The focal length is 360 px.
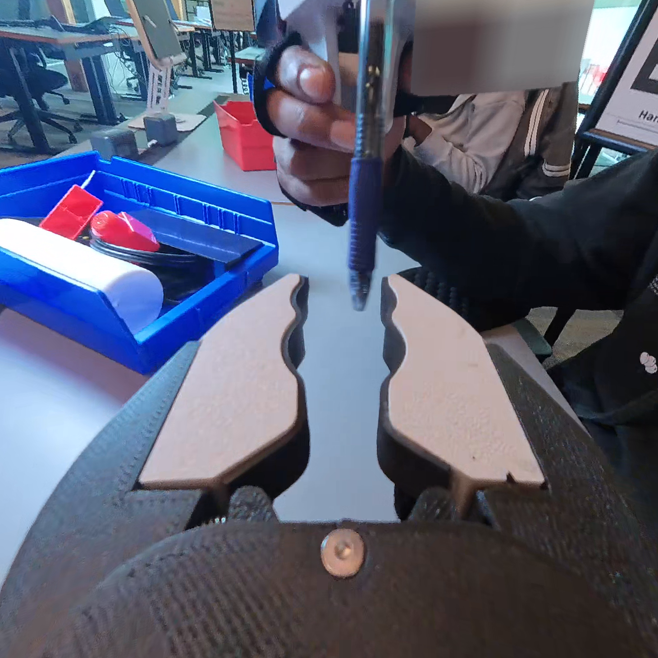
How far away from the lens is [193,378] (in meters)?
0.085

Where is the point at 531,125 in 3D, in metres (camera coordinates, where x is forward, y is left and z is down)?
(0.910, -0.546, -0.555)

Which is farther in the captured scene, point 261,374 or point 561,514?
point 261,374

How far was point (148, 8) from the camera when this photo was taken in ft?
2.742

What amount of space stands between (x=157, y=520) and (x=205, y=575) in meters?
0.014

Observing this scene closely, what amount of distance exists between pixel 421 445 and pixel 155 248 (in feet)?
1.332

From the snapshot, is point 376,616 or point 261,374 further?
point 261,374

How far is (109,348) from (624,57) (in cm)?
85.0

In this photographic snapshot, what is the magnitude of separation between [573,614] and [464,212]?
33.0 cm

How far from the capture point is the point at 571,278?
0.370 m

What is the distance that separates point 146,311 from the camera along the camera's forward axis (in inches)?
14.30

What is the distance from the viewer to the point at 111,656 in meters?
0.045

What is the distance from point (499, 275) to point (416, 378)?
13.44 inches

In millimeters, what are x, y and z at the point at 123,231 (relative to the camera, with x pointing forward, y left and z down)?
(366, 204, -100)

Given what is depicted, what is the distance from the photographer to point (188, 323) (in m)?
0.349

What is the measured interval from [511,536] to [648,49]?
81.3cm

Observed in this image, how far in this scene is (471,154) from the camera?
3.285 ft

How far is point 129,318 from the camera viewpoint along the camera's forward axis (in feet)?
1.148

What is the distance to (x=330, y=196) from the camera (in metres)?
0.212

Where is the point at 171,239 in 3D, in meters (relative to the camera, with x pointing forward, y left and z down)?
(0.425, 0.182, -0.108)
